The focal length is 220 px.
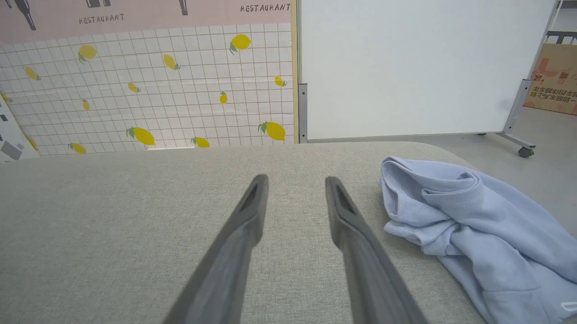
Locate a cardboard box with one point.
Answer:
(551, 80)

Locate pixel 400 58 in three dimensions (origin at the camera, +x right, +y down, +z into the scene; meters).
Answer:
(0.516, -0.475, 1.013)

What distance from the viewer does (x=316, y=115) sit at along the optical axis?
1131mm

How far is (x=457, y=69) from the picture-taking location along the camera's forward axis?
1050mm

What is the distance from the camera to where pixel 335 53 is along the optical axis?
3.251 ft

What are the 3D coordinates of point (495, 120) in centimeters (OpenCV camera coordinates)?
(113.1, -22.2, 118.2)

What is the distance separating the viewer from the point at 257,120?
3.190ft

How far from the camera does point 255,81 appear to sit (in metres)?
0.893

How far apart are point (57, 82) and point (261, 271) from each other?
3.949ft

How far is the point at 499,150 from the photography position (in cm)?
120.2

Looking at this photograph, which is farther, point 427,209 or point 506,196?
point 506,196

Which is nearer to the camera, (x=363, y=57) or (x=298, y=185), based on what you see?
(x=298, y=185)

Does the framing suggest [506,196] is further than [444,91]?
No

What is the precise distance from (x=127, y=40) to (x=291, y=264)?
3.296 feet

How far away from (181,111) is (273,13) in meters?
0.535

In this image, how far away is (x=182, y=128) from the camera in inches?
38.52

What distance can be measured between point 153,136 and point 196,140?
0.633 feet

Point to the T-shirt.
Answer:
(473, 225)

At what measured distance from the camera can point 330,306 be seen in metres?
0.188
